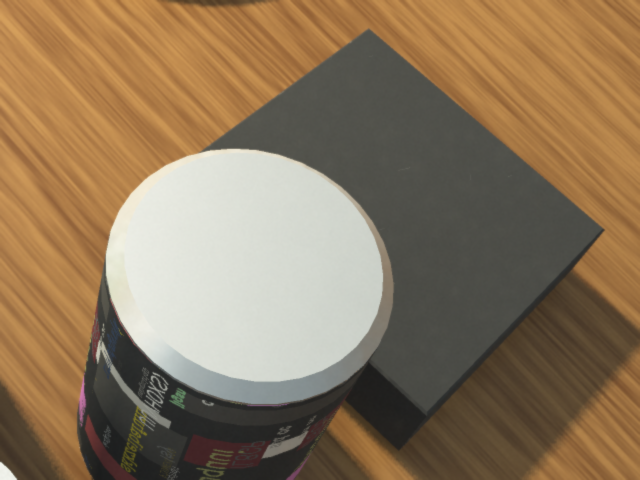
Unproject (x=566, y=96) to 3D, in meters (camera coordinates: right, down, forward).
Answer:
(0.104, -0.061, 0.511)

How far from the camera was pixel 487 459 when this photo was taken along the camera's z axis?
0.414 meters

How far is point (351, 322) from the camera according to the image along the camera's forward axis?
30.1 cm

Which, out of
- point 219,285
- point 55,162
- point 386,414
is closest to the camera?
point 219,285

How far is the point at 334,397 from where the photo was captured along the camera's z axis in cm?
30.4

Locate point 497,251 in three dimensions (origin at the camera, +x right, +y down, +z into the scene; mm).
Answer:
(62, 4, 421)

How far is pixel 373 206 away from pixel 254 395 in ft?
0.472

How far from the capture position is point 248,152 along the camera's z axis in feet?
1.053

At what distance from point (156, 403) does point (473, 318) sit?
13.9 cm

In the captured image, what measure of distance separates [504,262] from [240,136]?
101 millimetres

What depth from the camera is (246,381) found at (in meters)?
0.286

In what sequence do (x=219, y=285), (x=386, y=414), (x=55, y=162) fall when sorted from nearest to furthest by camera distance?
(x=219, y=285) < (x=386, y=414) < (x=55, y=162)

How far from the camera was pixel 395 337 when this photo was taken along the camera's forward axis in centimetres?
39.3

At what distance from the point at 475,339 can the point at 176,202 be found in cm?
13.5

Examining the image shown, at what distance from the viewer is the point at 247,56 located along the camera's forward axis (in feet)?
1.578

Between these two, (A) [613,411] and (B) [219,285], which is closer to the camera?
(B) [219,285]

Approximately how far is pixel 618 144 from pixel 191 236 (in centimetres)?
25.8

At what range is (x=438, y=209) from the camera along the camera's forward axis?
0.424m

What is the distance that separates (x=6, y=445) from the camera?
0.377m

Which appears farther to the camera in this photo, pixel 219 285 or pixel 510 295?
pixel 510 295

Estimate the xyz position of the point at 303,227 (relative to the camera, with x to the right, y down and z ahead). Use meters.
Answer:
(-0.004, -0.003, 0.312)

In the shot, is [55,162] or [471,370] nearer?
[471,370]

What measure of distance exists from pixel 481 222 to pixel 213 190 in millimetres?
142
